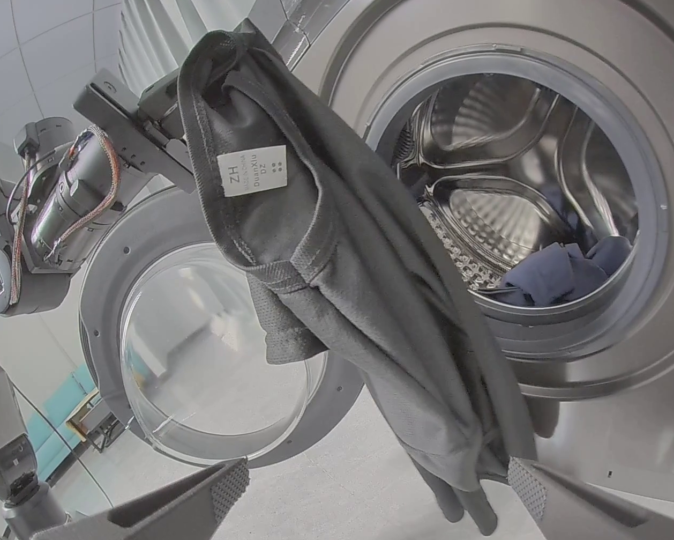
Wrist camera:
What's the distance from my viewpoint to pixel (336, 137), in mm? Approx. 147 millimetres
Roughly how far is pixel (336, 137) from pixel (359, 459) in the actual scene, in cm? Approx. 71.4 centimetres
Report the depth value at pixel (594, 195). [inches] Approx. 13.3 inches
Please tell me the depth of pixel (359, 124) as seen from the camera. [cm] Approx. 29.7 centimetres
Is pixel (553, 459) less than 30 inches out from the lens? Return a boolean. True
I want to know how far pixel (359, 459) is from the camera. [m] Approx. 0.600 metres
